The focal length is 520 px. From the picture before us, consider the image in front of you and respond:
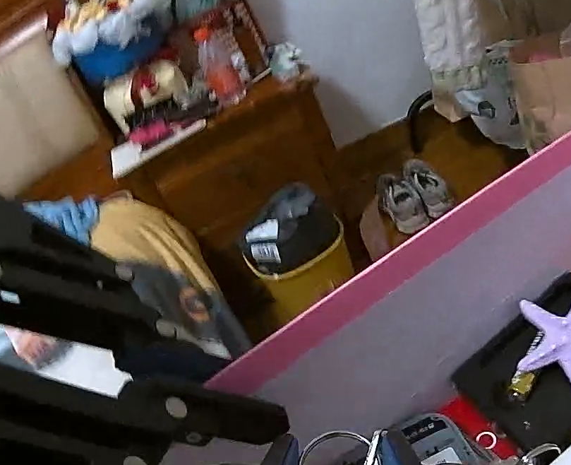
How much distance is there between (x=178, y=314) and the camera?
0.862 metres

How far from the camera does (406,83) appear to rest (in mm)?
1497

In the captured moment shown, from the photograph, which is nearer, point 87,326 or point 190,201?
point 87,326

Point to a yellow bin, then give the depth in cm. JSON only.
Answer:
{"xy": [298, 256], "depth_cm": 105.4}

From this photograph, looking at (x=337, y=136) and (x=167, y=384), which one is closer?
(x=167, y=384)

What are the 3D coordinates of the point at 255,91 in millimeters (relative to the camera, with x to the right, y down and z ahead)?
(-65, -293, 1064)

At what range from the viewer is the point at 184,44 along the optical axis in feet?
3.747

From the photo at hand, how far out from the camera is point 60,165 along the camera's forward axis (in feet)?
3.874

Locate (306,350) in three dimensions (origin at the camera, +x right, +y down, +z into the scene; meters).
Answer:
(0.008, 0.044, 0.193)

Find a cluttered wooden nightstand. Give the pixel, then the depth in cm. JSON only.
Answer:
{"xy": [231, 150], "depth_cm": 106.9}

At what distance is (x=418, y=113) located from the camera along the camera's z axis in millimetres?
1513

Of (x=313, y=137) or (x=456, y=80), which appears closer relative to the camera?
(x=456, y=80)

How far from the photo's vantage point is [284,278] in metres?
1.066

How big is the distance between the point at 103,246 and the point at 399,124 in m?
0.983

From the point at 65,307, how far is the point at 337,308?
0.096 m

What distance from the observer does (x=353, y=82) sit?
1.456 m

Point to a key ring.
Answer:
[329, 461]

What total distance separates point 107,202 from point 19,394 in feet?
3.301

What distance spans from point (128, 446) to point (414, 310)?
12.6 centimetres

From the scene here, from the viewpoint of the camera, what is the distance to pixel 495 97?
1.124m

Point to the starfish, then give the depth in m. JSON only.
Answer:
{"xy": [566, 343], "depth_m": 0.209}
